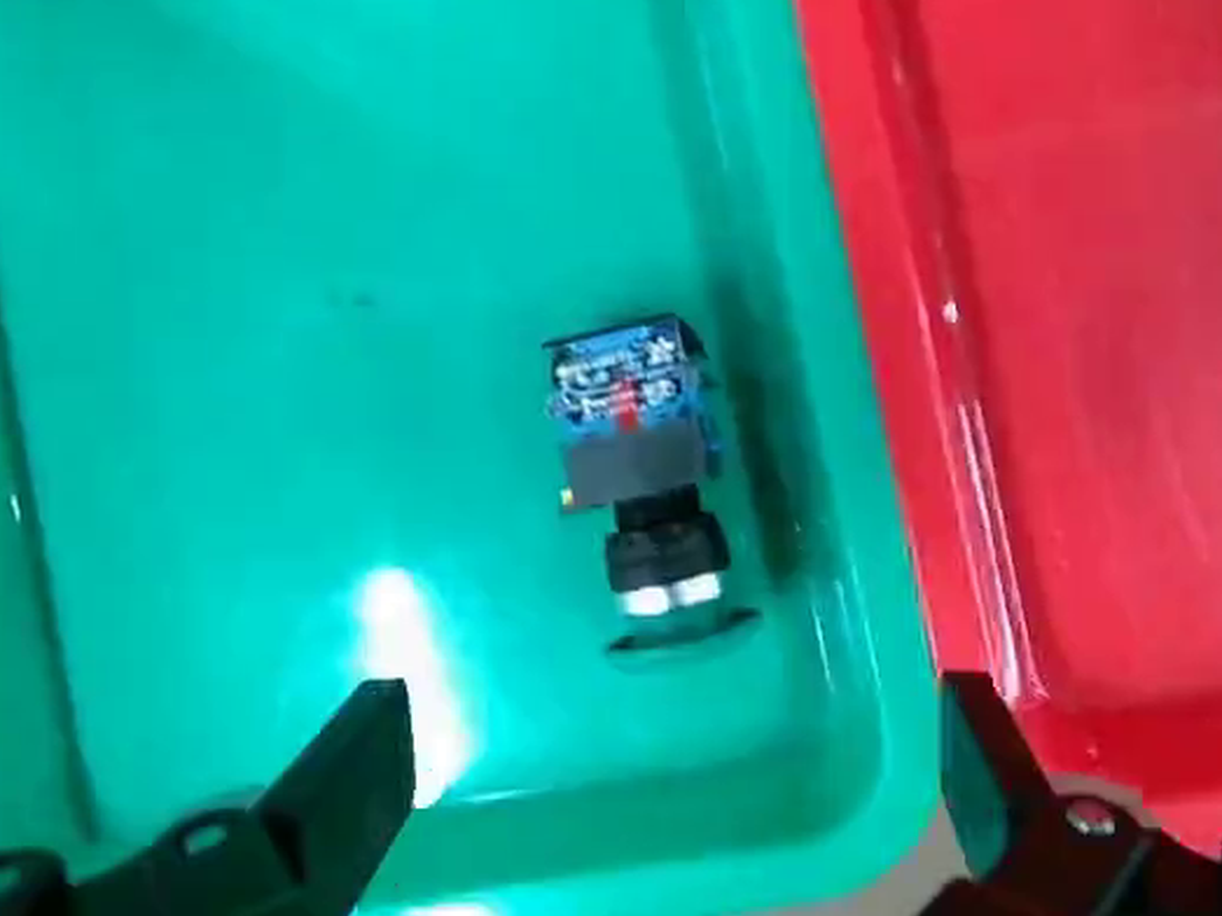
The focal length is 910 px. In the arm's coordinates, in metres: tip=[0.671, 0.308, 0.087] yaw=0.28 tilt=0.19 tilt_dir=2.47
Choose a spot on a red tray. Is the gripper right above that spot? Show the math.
Red tray: pixel (1143, 50)
Where the gripper would land: (736, 587)
Offset right in the image ≈ 0.104 m
Offset up in the image ≈ 0.135 m
Image right, in the arm's axes = (cos(yaw), sin(yaw)) = (cos(0.28), sin(0.28)) = (0.961, 0.276)
Image up, in the arm's axes = (-sin(yaw), cos(yaw)) = (-0.276, 0.961)
Move = offset right × image right + offset up × image up = 0.104 × (0.961, 0.276) + 0.135 × (-0.276, 0.961) = (0.063, 0.158) m
Goal = tip + move = (0.671, 0.308) + (0.063, 0.158) = (0.734, 0.466) m
Length of the move = √(0.063² + 0.158²) = 0.170 m
Lined up (within 0.02 m)? 0.170 ≥ 0.02, so no
